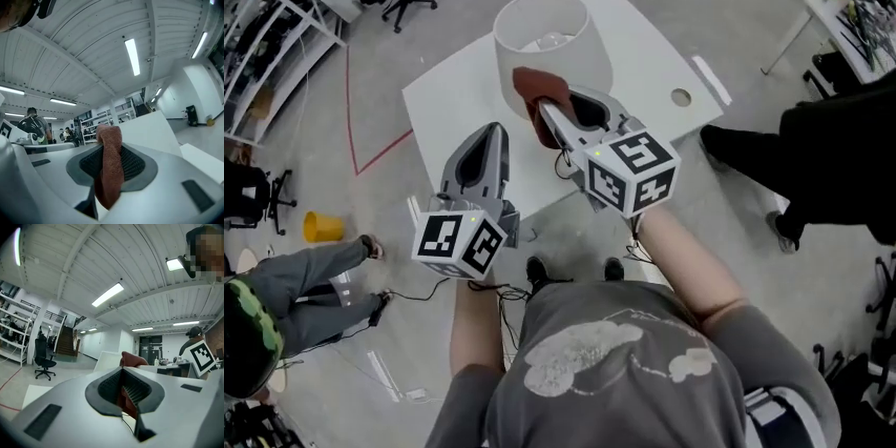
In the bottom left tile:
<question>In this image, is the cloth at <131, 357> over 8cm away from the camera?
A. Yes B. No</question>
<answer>A</answer>
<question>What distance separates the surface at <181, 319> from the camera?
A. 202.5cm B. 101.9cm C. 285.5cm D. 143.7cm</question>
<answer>A</answer>
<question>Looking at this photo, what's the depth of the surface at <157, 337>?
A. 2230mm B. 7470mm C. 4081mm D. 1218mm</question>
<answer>C</answer>
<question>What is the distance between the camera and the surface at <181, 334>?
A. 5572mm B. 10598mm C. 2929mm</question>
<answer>C</answer>
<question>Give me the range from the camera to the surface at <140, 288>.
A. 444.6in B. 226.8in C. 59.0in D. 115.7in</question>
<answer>C</answer>
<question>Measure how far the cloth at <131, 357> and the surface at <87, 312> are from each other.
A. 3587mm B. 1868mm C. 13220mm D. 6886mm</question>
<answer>A</answer>
